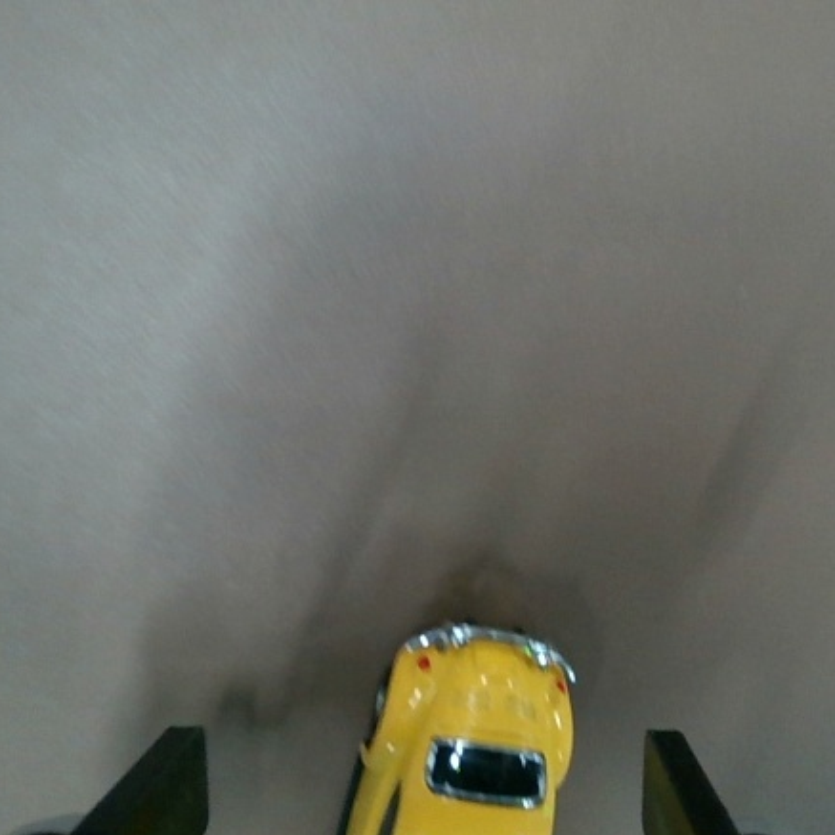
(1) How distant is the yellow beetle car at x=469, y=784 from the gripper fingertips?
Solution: 2.8 cm
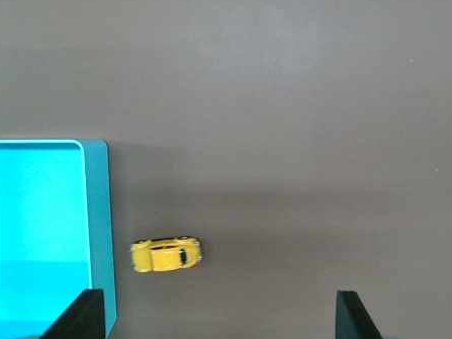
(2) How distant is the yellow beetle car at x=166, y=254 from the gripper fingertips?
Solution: 41.9 cm
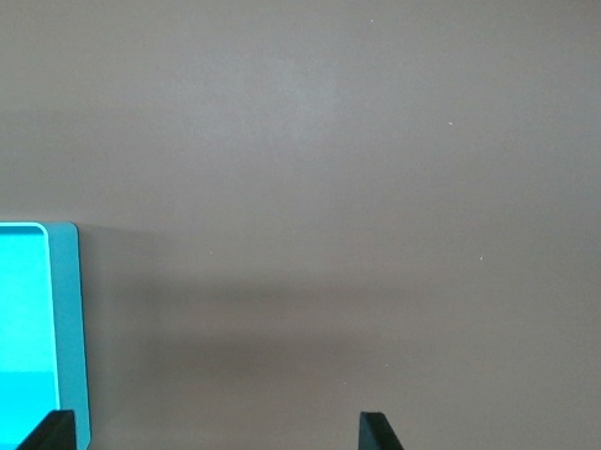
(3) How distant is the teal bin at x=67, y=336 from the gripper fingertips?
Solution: 44.7 cm
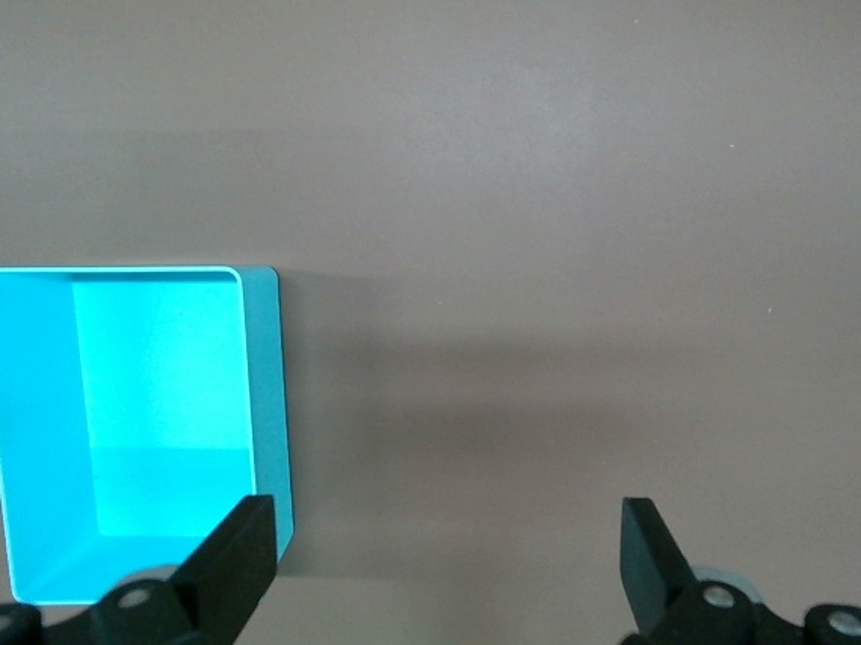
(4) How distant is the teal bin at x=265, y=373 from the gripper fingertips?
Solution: 44.7 cm
